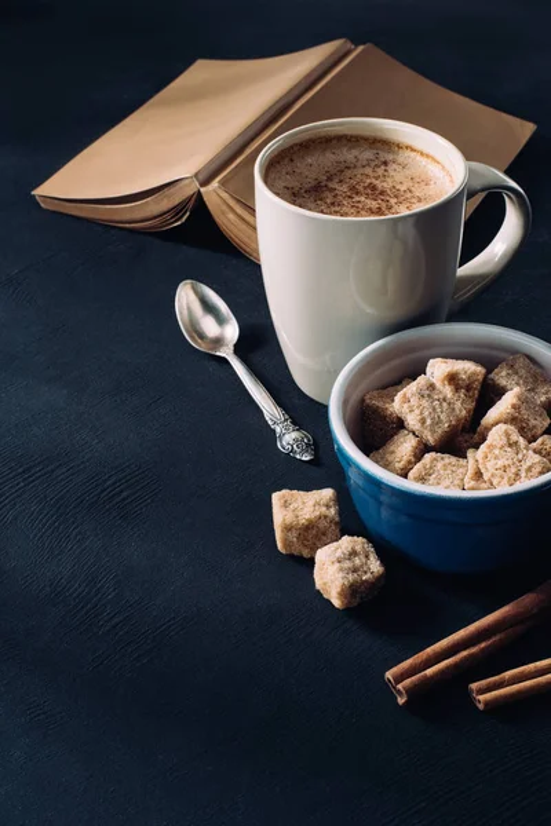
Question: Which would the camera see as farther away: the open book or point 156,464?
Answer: The open book

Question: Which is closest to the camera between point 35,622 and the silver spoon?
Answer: Point 35,622

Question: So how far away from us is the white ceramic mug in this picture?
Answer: 0.580m

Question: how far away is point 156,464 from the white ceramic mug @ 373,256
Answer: 0.118m

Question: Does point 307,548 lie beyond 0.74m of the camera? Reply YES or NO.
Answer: NO

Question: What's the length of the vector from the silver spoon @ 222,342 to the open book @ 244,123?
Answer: 0.116m

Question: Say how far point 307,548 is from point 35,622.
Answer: 0.101m

